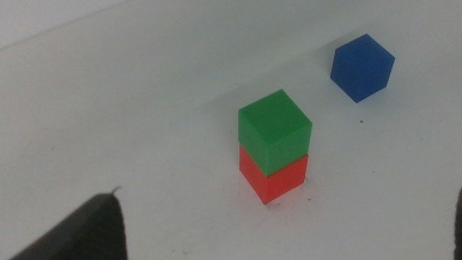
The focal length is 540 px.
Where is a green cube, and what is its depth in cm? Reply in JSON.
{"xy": [274, 124], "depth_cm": 48.8}
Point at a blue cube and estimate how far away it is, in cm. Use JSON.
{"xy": [362, 65], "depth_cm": 60.8}
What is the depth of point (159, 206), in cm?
54.3
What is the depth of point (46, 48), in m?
0.688
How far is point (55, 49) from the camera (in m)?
0.688
